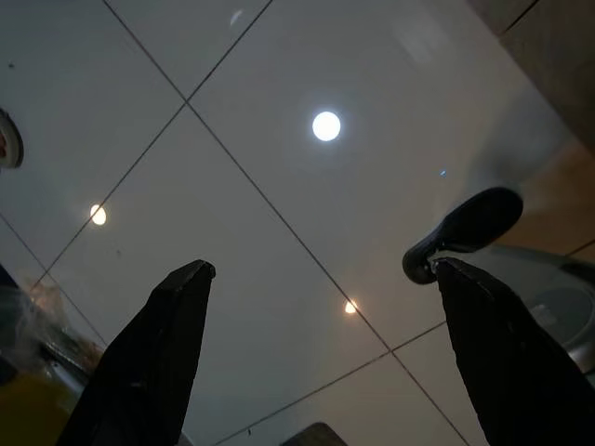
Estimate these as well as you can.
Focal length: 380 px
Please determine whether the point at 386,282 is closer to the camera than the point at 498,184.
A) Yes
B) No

B)

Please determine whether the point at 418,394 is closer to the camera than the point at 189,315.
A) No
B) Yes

A)

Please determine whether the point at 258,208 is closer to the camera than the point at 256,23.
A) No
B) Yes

A)

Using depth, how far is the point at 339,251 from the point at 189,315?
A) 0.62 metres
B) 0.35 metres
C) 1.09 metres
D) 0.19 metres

A)

